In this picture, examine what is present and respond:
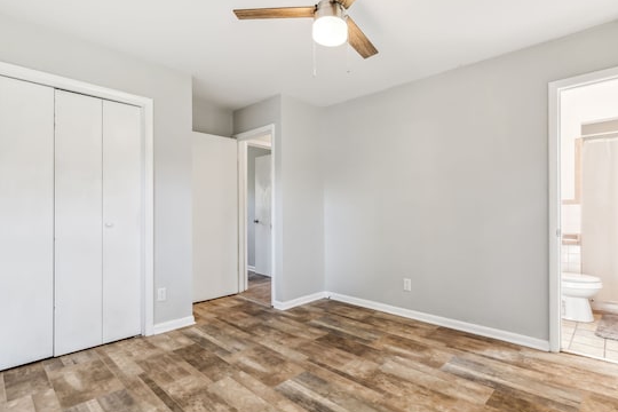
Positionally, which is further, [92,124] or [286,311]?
[286,311]

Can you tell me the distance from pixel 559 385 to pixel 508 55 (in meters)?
2.61

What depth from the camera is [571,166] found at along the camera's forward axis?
3.92 meters

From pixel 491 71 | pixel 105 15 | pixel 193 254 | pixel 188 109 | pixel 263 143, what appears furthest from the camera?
pixel 263 143

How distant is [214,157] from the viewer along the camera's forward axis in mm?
4340

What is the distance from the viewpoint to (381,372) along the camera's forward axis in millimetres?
2272

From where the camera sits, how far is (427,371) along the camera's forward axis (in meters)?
2.26

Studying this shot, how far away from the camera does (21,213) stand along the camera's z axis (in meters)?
2.54

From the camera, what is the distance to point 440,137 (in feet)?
10.6

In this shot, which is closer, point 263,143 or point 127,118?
point 127,118

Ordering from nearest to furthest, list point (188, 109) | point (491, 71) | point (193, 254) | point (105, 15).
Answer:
point (105, 15) < point (491, 71) < point (188, 109) < point (193, 254)

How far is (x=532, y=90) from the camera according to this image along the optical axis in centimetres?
263

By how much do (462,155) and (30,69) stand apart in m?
3.62

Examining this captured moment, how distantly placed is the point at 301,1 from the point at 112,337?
10.2 feet

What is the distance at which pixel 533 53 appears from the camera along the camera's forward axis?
2.63 metres

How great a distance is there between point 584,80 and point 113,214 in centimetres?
399

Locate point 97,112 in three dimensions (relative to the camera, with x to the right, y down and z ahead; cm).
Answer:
(-178, -79, 290)

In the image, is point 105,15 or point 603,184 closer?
point 105,15

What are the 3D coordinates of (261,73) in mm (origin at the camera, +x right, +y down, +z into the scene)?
(-467, -1333, 3354)

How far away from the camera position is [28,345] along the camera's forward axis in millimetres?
2553

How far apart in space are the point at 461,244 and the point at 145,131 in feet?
10.4

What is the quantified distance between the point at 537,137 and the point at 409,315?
82.3 inches

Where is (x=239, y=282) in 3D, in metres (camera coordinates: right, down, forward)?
(-0.95, 1.06, 4.57)
